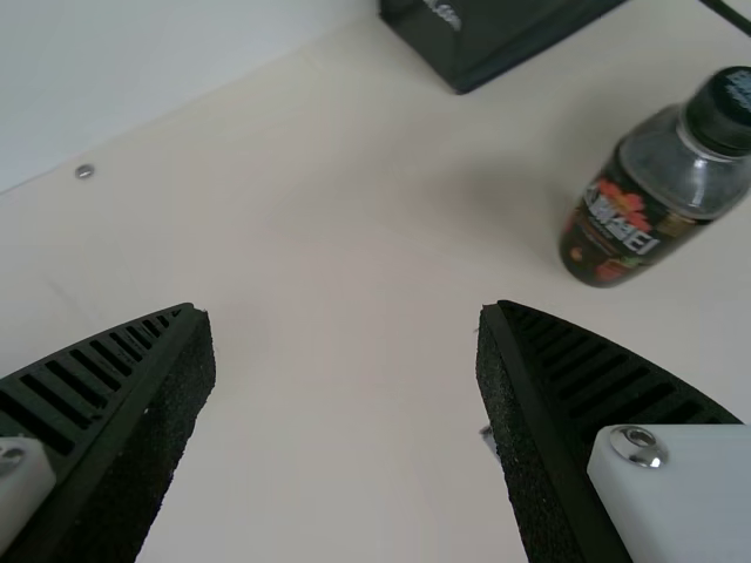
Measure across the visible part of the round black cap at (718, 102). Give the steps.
Actual size ≈ 3.7 cm
Edges: (718, 72), (718, 153)
Apparent size = 153 - 72 = 81 px
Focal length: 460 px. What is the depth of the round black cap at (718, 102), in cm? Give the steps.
Distance from the camera = focal length × actual size / apparent size = 460 × 3.7 / 81 = 21.0 cm
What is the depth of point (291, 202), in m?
0.376
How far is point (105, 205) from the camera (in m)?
0.376
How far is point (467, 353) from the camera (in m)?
0.327
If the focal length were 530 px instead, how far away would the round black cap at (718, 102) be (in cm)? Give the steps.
Distance from the camera = focal length × actual size / apparent size = 530 × 3.7 / 81 = 24.2 cm
